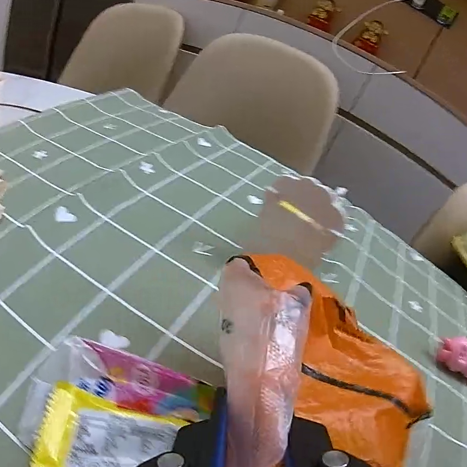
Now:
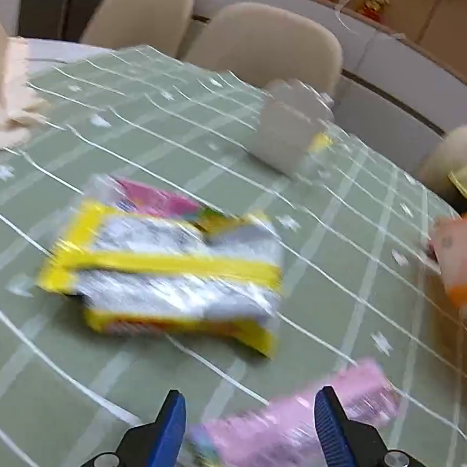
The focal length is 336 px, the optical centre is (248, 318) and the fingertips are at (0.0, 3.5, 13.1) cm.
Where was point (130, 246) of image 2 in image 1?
[115, 461]
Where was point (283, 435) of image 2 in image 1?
out of view
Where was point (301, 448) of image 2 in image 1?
out of view
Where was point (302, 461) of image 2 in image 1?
out of view
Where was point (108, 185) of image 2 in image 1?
[77, 351]
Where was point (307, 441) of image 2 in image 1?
out of view
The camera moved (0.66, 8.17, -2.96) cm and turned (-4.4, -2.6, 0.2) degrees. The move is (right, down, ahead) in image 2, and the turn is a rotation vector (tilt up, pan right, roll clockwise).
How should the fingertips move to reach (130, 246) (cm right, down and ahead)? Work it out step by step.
Same point in image 1: (115, 461)
Lens distortion: too large to triangulate
Depth by eye: about 15.3 cm
Right of the camera: about -5.7 cm
Down from the camera: about -3.5 cm
From the fingertips = (right, down, depth) - fingertips = (-5.7, -3.5, 15.3) - (0.0, 3.5, 13.1) = (-5.7, -7.0, 2.2) cm
Between the fingers? no
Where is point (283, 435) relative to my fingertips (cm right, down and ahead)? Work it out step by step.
Same point in image 1: out of view, so can't triangulate
Depth by eye: about 13.7 cm
Right of the camera: about 1.5 cm
Down from the camera: about 5.0 cm
From the fingertips = (right, down, depth) - fingertips = (1.5, 5.0, 13.7) - (0.0, 3.5, 13.1) = (1.5, 1.5, 0.6) cm
Between the fingers? maybe
